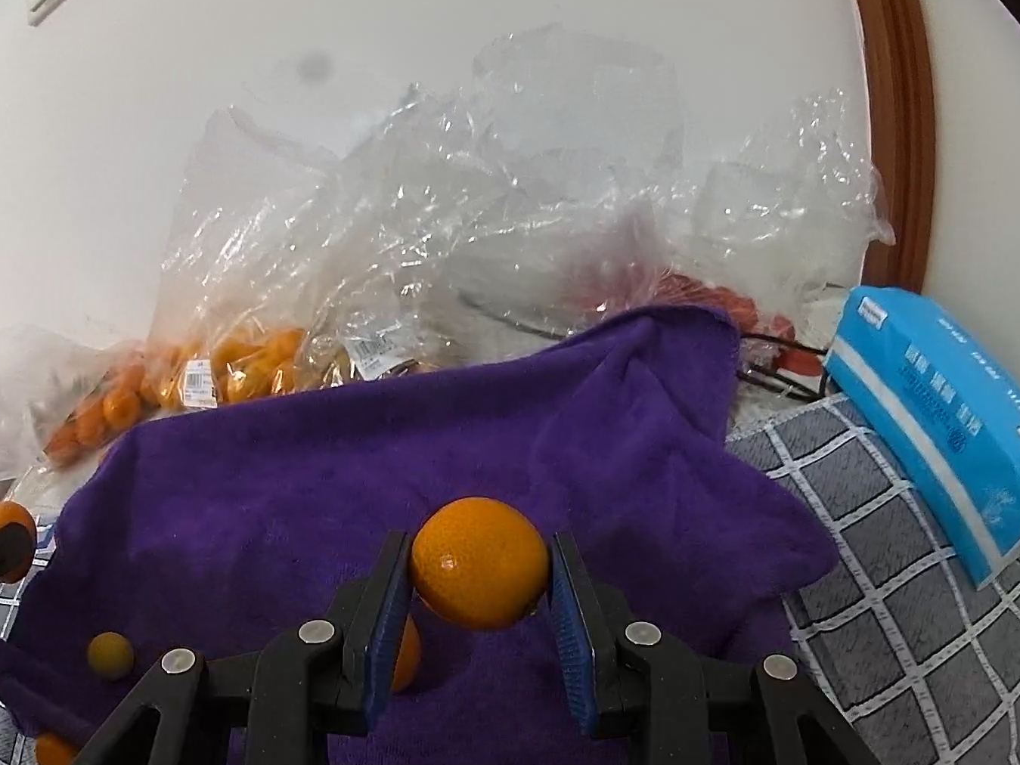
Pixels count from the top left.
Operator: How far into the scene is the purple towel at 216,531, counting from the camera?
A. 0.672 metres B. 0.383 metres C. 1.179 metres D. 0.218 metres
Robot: D
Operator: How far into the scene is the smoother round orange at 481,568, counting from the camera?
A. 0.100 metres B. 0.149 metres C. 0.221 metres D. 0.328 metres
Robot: A
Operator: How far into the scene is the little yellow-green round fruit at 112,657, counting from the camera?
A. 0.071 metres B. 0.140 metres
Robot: B
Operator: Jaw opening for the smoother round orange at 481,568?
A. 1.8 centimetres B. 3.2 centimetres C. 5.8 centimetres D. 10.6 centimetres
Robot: B
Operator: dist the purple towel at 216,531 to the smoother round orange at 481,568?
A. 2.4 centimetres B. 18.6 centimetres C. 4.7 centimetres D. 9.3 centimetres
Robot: B
